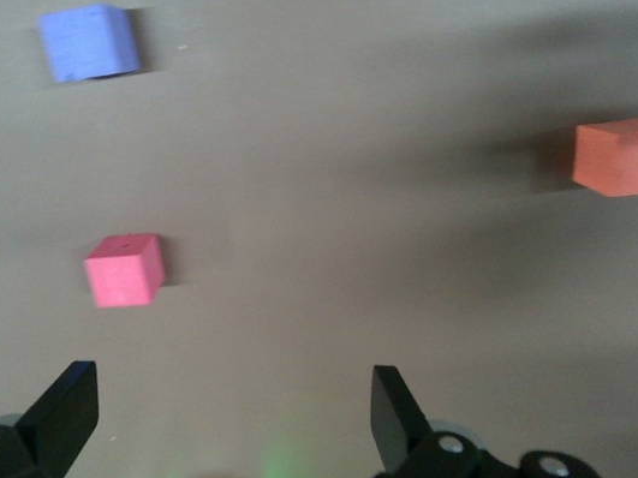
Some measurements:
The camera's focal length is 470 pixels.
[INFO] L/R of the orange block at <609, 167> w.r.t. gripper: right
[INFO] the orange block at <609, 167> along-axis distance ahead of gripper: 11 in
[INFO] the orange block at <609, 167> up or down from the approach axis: up
